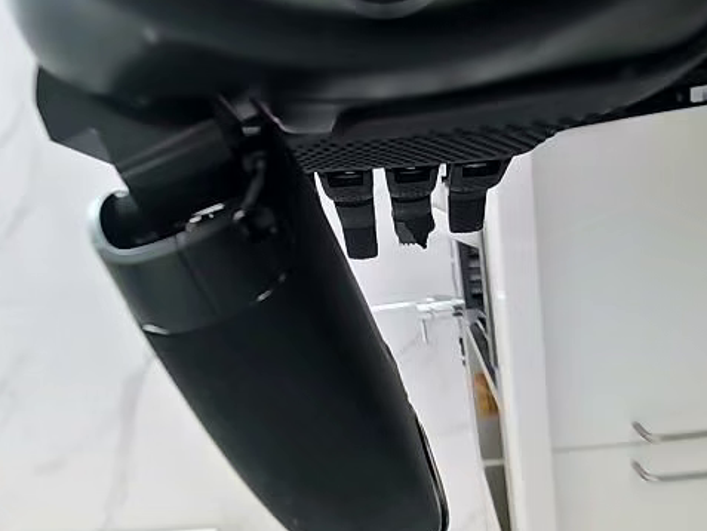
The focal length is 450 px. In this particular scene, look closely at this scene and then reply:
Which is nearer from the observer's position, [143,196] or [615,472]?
[143,196]

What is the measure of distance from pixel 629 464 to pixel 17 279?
1.298 metres

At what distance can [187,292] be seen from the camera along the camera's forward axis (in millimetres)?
67

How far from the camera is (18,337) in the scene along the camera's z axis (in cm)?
112.4

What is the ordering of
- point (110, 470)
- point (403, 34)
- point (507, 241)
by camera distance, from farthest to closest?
point (110, 470), point (507, 241), point (403, 34)

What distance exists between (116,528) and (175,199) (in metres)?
1.538

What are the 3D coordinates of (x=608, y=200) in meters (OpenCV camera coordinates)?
(0.288, -0.073, 0.506)

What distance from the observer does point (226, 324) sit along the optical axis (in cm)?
7.0

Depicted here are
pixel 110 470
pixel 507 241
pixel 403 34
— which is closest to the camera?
pixel 403 34

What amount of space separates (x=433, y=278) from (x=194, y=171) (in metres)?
1.010

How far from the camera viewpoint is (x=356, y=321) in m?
0.080

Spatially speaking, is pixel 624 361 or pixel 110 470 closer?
pixel 624 361

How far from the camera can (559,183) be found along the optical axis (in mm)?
507

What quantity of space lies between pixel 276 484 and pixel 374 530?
0.071ft

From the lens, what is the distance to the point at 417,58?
0.191 ft

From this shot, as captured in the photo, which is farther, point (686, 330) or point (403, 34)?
point (686, 330)

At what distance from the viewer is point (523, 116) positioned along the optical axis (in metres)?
0.069

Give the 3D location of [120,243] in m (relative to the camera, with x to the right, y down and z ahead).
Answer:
(-0.035, -0.003, 0.068)

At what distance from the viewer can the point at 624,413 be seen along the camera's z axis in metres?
0.555

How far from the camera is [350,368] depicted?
7.8 centimetres

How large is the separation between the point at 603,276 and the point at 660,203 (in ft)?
0.319

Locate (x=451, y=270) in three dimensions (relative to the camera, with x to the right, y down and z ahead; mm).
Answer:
(230, 12, 1042)

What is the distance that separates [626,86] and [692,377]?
62.5 cm
